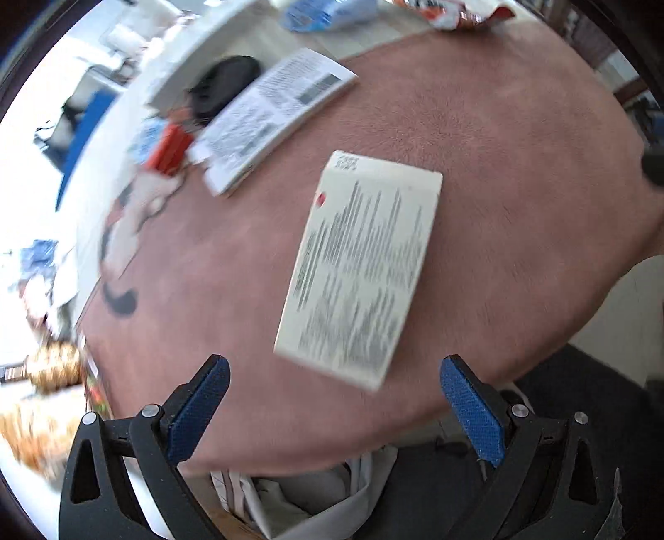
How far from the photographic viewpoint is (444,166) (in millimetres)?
132

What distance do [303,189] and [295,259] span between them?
0.046m

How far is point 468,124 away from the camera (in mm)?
126

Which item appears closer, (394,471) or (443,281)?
(443,281)

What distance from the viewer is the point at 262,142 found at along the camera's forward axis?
0.161 meters

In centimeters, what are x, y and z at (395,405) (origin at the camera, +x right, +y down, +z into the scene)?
(3.9, 7.7, 14.3)

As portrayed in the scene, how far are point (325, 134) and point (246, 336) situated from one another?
0.149m

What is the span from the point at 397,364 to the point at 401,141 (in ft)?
0.452

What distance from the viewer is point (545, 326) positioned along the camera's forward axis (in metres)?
0.116

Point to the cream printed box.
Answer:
(361, 266)

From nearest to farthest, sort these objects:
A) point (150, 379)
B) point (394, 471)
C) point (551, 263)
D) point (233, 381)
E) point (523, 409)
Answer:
point (523, 409) → point (551, 263) → point (233, 381) → point (150, 379) → point (394, 471)

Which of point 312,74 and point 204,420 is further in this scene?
point 312,74

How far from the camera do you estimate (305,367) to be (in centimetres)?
15.6

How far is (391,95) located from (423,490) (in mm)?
930

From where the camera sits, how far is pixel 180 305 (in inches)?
7.32

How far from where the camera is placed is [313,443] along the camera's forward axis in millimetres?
159

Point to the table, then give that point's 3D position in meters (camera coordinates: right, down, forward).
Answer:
[519,146], at (0.122, -0.090, 0.116)

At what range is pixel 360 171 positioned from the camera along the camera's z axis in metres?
0.138

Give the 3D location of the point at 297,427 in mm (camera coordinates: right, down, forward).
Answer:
(-26, 104, 160)
